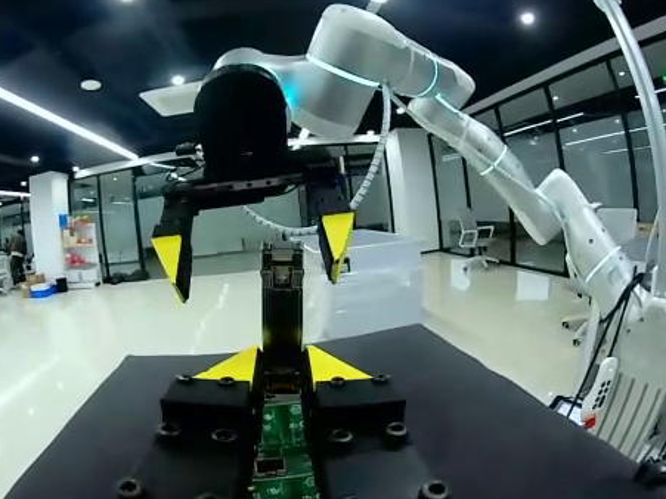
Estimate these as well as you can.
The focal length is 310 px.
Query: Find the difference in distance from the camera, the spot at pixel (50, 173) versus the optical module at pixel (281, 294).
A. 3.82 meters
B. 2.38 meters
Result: A
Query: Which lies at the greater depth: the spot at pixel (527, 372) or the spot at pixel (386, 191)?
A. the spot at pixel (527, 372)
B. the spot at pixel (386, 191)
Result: B
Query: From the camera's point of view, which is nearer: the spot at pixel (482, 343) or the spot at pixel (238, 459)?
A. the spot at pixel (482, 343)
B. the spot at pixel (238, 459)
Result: B
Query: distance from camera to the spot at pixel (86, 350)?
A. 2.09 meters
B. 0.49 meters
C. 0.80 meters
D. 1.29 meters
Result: A
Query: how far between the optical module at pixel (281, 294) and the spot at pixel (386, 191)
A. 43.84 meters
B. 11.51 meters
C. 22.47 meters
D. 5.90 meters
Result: D
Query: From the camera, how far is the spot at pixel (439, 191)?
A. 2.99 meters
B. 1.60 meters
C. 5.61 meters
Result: C
